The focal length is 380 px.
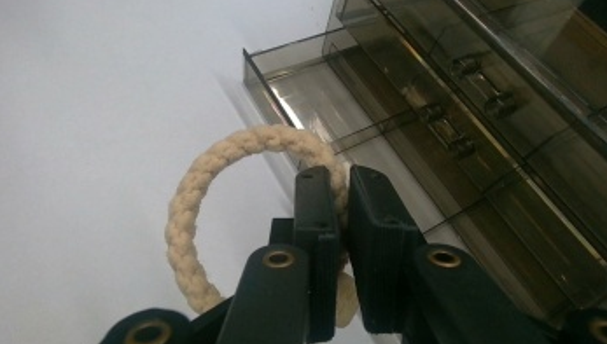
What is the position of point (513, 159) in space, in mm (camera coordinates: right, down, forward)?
(97, -6, 176)

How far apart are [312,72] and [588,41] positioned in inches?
6.64

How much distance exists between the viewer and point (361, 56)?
0.803 feet

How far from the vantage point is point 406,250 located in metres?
0.071

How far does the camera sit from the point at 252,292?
5.9cm

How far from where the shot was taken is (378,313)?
7.5 centimetres

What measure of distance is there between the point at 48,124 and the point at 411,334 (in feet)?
0.758

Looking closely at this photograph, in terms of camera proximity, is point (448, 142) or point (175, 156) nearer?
point (448, 142)

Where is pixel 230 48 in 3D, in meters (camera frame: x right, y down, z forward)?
(-0.054, -0.091, 0.276)

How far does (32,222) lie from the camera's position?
187 mm

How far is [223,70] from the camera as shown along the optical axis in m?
0.264

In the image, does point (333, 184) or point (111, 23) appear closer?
point (333, 184)

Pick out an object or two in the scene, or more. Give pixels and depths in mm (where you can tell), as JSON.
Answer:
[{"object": "rope ring", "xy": [209, 180]}, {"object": "open drawer", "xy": [347, 110], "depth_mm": 258}]

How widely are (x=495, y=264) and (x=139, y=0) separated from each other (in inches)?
11.91

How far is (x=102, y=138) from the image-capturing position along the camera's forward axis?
0.718ft

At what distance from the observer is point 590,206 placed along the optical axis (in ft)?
0.505

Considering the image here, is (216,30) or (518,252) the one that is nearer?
(518,252)

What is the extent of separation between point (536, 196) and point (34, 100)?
27.7 cm
